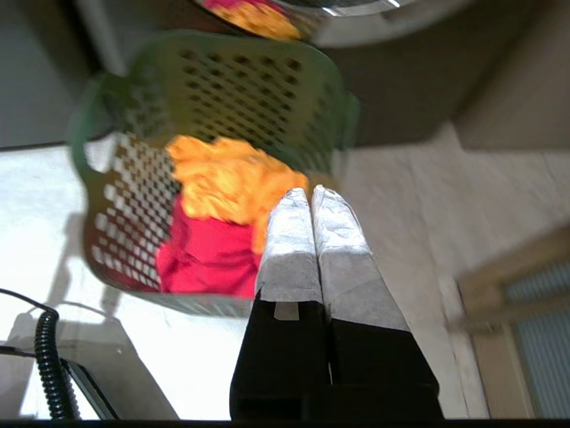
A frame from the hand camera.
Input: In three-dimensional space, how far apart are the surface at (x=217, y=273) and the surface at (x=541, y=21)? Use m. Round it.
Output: Straight line: 0.67 metres.
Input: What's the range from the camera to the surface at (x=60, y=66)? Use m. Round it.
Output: Around 0.61 metres.
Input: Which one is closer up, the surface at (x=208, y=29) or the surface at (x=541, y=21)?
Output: The surface at (x=208, y=29) is in front.
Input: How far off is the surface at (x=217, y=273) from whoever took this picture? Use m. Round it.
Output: Roughly 0.60 metres.
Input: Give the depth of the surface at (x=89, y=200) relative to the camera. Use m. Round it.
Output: About 0.43 metres.
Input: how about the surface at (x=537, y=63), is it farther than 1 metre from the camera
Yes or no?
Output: No
